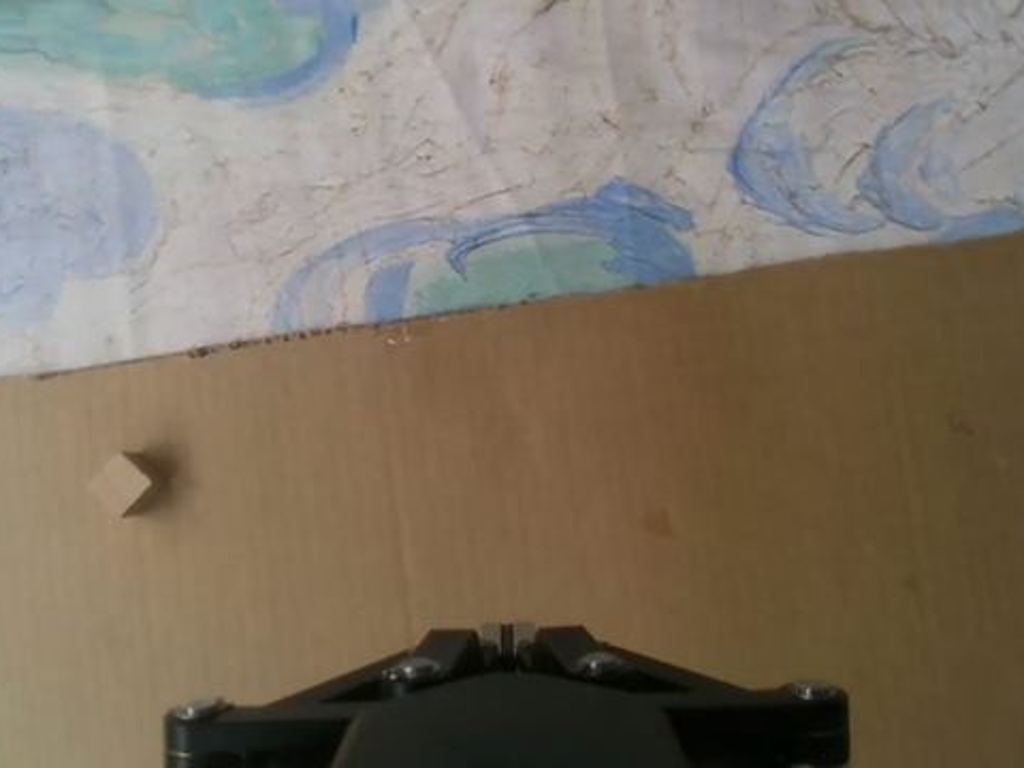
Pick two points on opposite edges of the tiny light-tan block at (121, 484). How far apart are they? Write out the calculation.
Actual size ≈ 2.1 cm
Edge pixels: (102, 504), (139, 467)
Size in the image = sqrt((139 - 102)^2 + (504 - 467)^2) = 52 px
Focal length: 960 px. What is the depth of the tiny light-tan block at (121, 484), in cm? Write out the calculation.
Distance from the camera = focal length * actual size / size in the image = 960 * 2.1 / 52 = 38.8 cm
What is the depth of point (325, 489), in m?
0.422
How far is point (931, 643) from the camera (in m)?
0.415
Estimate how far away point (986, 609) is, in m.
0.416
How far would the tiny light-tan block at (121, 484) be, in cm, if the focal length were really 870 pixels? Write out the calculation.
Distance from the camera = focal length * actual size / size in the image = 870 * 2.1 / 52 = 35.1 cm
